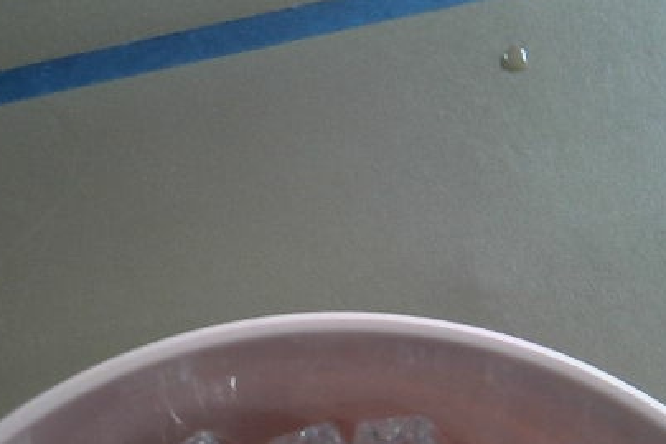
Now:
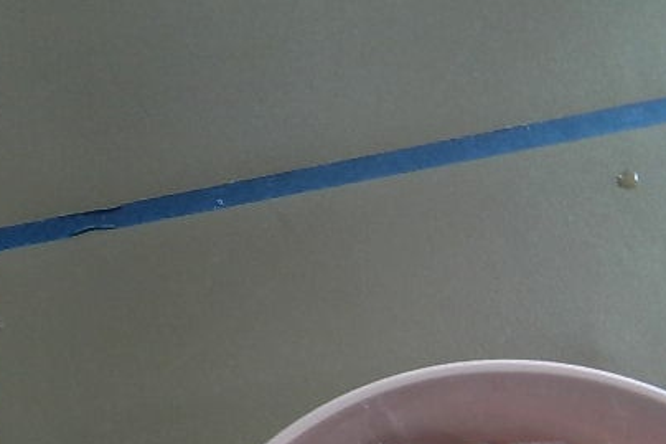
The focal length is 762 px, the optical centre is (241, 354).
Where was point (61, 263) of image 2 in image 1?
out of view
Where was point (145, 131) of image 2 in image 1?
out of view
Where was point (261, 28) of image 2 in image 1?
out of view
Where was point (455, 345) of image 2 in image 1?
[297, 286]
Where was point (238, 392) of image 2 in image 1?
[12, 360]
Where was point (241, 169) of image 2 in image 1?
[5, 53]
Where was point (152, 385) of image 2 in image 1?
out of view
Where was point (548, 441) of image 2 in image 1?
[403, 416]
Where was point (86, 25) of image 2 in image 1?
out of view
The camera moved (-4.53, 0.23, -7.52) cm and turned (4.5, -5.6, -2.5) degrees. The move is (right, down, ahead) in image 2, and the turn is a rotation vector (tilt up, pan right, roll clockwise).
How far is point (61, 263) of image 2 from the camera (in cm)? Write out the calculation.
Match in image 1: out of view, so can't triangulate
Depth by eye ≈ 32.5 cm
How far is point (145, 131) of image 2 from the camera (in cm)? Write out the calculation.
Match in image 1: out of view, so can't triangulate
Depth by eye ≈ 32.8 cm
